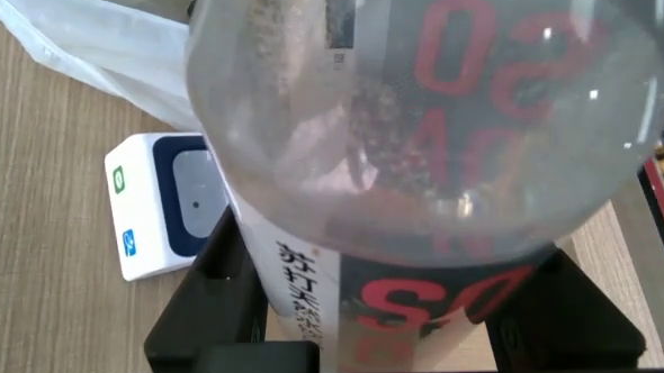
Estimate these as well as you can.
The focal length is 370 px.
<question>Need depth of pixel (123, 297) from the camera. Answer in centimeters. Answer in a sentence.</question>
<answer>Pixel (123, 297) appears at a camera distance of 25.9cm.</answer>
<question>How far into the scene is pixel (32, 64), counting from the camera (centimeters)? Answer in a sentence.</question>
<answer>Relative to the camera, pixel (32, 64) sits at a depth of 26.2cm.</answer>
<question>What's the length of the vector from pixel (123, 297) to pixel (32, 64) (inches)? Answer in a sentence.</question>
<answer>The estimated distance from pixel (32, 64) to pixel (123, 297) is 7.1in.</answer>
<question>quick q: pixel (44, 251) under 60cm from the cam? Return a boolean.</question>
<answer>True</answer>
